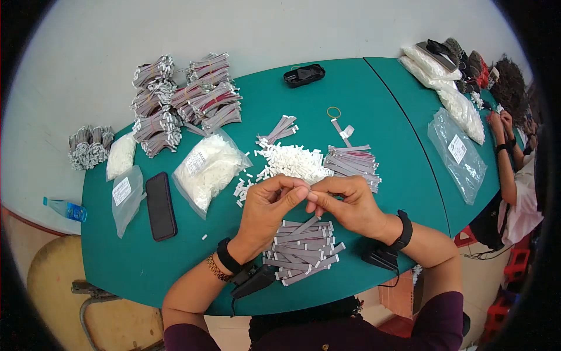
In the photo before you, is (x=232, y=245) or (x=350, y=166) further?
(x=350, y=166)

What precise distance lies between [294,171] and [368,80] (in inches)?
14.07

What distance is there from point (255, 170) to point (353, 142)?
0.22m

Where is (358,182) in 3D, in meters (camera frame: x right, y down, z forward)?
(0.106, 0.014, 0.207)

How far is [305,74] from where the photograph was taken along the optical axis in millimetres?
425

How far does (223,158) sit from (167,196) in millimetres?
167

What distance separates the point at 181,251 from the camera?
30.2cm

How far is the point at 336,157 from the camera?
33.8cm

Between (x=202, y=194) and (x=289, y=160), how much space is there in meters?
0.18

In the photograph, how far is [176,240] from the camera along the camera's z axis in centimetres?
32.4

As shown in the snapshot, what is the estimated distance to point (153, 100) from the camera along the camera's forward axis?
0.33 metres

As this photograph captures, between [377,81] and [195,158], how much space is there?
52.7 cm

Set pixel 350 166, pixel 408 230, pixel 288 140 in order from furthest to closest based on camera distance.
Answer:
pixel 288 140 > pixel 350 166 > pixel 408 230

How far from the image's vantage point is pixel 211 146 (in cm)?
36.3

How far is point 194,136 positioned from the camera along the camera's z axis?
0.43 m

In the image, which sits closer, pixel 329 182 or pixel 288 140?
pixel 329 182

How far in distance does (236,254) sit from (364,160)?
0.959 ft

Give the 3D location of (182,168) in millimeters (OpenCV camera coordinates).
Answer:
(-194, -5, 348)

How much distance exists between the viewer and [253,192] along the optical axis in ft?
0.79

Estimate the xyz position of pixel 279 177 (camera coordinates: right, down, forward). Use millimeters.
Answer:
(8, 9, 240)

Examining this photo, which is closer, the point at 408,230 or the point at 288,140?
the point at 408,230

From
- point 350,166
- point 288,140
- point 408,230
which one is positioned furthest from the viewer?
point 288,140

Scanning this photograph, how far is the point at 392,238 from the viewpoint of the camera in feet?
0.69
